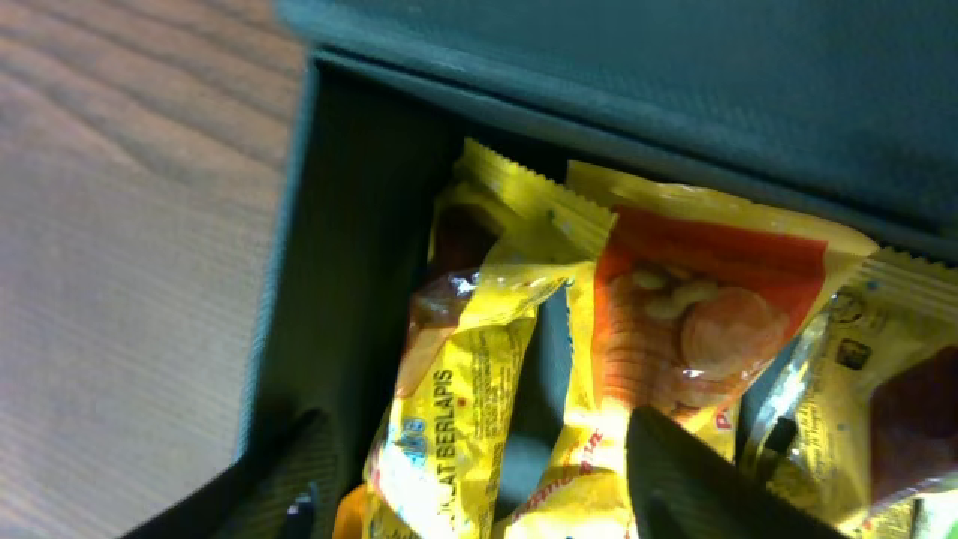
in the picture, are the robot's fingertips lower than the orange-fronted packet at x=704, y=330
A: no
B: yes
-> B
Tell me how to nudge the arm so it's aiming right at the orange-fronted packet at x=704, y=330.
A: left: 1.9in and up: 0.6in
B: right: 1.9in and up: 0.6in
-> B
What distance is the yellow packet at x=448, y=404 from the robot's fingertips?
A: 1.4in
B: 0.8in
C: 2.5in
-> B
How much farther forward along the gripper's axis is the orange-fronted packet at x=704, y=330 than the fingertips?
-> 0.6in.
